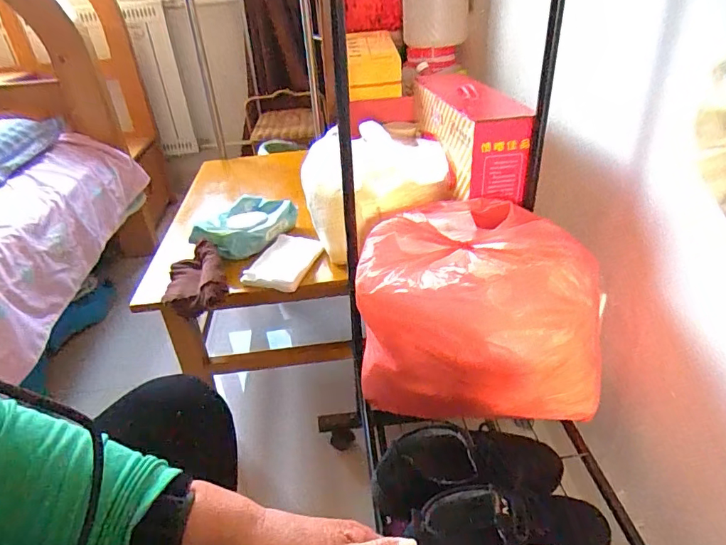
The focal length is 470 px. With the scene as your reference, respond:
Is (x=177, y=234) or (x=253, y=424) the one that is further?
(x=177, y=234)

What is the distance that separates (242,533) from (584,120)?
109.8cm

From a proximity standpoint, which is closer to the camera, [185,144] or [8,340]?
[8,340]

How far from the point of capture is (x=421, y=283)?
568 mm

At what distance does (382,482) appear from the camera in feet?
1.881

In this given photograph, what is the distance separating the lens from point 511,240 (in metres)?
0.661

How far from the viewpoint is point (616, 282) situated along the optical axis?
29.06 inches

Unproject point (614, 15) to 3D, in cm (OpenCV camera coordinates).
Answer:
(46.4, -47.4, 86.1)

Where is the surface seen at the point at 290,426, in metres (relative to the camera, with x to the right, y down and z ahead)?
(-0.148, 0.317, 0.964)

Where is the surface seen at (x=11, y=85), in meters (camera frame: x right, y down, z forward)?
(-1.157, -0.617, 1.545)

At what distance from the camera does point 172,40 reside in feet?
6.049

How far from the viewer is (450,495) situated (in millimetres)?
533

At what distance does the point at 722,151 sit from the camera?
1.162 ft

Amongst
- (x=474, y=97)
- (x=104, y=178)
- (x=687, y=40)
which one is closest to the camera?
(x=687, y=40)

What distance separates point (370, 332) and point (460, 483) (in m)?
0.222

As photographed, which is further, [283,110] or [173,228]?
[283,110]

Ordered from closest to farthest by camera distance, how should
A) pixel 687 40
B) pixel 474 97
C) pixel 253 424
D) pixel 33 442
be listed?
pixel 33 442 < pixel 687 40 < pixel 474 97 < pixel 253 424

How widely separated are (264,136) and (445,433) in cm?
147.2

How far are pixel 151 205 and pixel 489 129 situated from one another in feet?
4.797

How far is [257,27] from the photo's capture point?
2.103 metres

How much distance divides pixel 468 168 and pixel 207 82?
5.081 ft

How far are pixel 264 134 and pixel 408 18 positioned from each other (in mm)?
709

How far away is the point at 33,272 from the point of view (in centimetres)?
104.0
